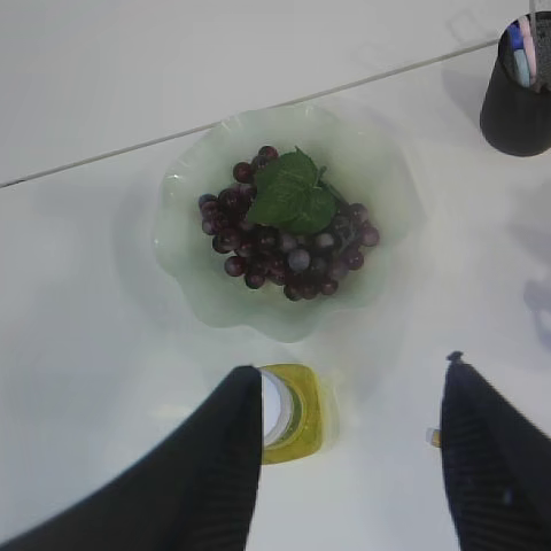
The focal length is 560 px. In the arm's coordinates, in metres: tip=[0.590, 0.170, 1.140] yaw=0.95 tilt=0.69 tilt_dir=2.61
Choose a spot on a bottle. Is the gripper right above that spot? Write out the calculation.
Bottle: at (287, 411)
Where the gripper would land: (374, 437)
Error right in the image ≈ -0.042 m
Error up in the image ≈ 0.009 m
Image right, in the arm's axes = (cos(yaw), sin(yaw)) = (cos(0.95), sin(0.95)) = (0.582, 0.813)
Image up, in the arm's axes = (-sin(yaw), cos(yaw)) = (-0.813, 0.582)
Move = error right × image right + error up × image up = -0.042 × (0.582, 0.813) + 0.009 × (-0.813, 0.582) = (-0.032, -0.029) m
Target = tip + move = (0.590, 0.170) + (-0.032, -0.029) = (0.558, 0.141) m
Length of the move = √((-0.032)² + (-0.029)²) = 0.043 m
Lined up (within 0.02 m)? 0.043 ≥ 0.02, so no
